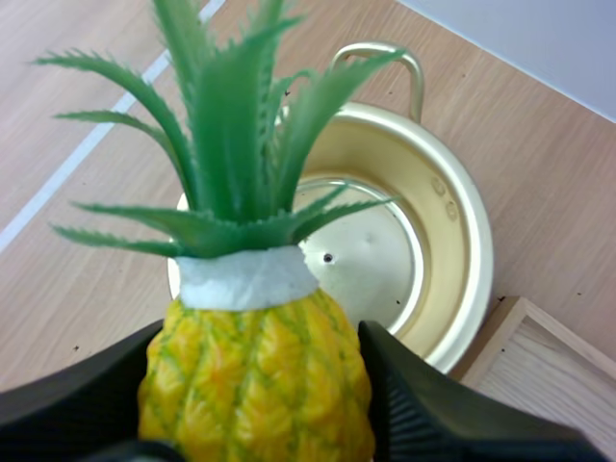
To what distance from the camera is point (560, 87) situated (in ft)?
0.871

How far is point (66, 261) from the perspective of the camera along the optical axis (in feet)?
0.913

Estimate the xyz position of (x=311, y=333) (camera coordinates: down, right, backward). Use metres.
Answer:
(0.021, 0.000, -0.081)

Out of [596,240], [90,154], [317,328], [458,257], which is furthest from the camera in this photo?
[90,154]

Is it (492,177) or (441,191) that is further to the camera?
(492,177)

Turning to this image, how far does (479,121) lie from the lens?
10.60 inches

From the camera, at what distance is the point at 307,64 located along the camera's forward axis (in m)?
0.293

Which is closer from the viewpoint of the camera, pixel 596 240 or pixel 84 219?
pixel 596 240

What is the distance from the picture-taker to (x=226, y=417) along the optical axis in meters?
0.071

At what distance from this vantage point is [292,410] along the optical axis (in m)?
0.073

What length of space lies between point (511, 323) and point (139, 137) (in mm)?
295

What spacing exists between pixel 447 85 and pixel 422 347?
199 mm

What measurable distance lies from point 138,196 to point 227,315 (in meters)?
0.238

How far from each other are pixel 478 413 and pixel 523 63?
0.290 meters

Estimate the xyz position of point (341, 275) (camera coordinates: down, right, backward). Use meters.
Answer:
(0.028, 0.020, -0.249)

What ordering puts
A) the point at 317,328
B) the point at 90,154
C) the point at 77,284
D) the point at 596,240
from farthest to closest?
the point at 90,154 > the point at 77,284 > the point at 596,240 > the point at 317,328

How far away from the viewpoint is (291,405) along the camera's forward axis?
0.239 feet

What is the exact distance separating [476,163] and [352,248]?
10.8cm

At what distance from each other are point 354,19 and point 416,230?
7.10 inches

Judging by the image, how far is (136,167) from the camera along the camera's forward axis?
0.949ft

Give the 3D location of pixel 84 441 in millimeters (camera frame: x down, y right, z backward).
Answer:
(41, -45, -74)

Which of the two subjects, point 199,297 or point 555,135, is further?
point 555,135

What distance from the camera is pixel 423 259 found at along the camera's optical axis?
23.8 cm
